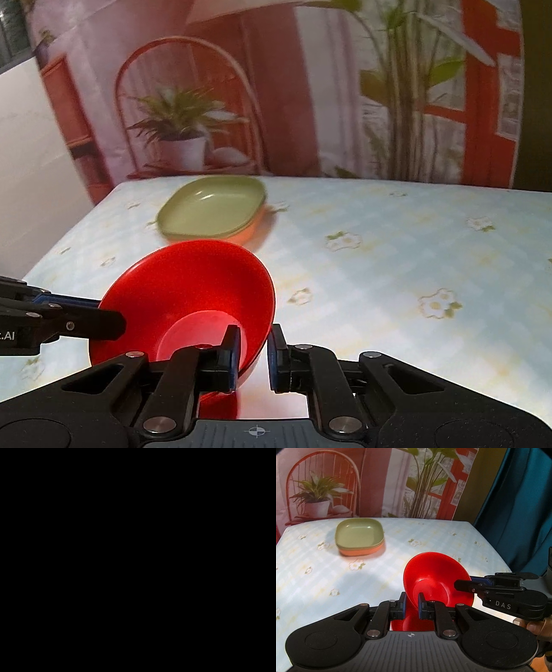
The bowl at pixel 192,297 is at a depth of 19.2 centimeters.
Looking through the camera, the spot at pixel 451,192 is about 45.0 centimeters away.
Of the spot at pixel 350,231 and the spot at pixel 417,166, the one in front from the camera's view is the spot at pixel 350,231.
From where the picture was taken, the spot at pixel 325,128 is about 57.7 centimeters away.
In the comparison between the spot at pixel 221,166 and the spot at pixel 190,202, the closer to the camera is the spot at pixel 190,202.
